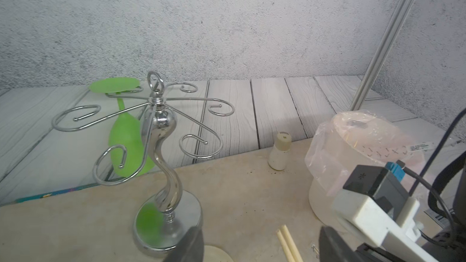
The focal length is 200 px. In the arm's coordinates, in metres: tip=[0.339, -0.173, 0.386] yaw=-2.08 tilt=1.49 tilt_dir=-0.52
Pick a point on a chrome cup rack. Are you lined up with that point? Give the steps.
Chrome cup rack: pixel (161, 129)
Where the gripper would land if lowered straight down: below the image
Offset right in the image ≈ -0.129 m
Offset up in the image ≈ 0.200 m
Image right, in the arm's axes = (cos(yaw), sin(yaw)) = (cos(-2.08), sin(-2.08)) = (-0.487, -0.873)
Image up, in the arm's axes = (-sin(yaw), cos(yaw)) = (0.873, -0.487)
Move = offset right · image right + offset up · image up = -0.129 · (-0.487, -0.873) + 0.200 · (0.873, -0.487) = (0.237, 0.015) m
Goal = tip + move = (0.339, -0.173) + (0.237, 0.015) = (0.576, -0.158) m
Distance to move = √(0.237² + 0.015²) = 0.237 m
Lined up (within 0.02 m)? 0.237 ≥ 0.02, so no
